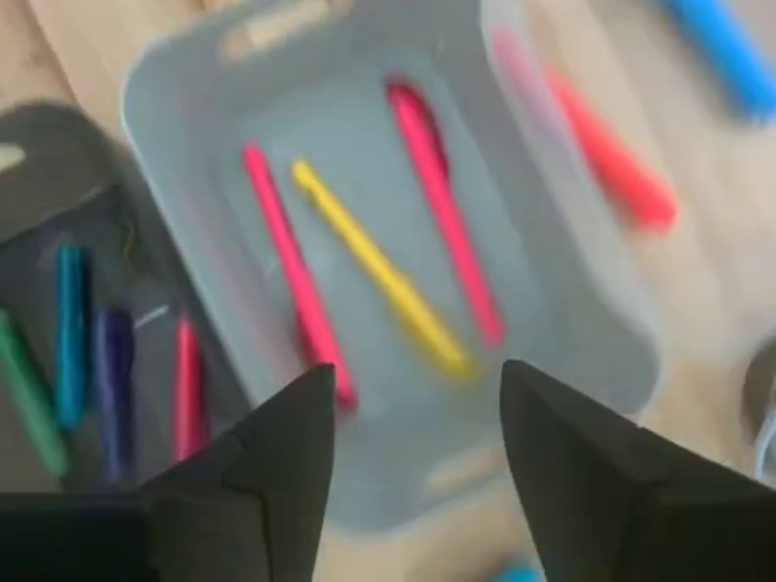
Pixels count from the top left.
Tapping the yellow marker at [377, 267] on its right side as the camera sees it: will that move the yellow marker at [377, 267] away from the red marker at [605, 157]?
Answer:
yes
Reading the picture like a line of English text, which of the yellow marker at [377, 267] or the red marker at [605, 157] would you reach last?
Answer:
the red marker
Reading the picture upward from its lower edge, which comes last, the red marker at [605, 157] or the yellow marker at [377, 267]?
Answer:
the red marker
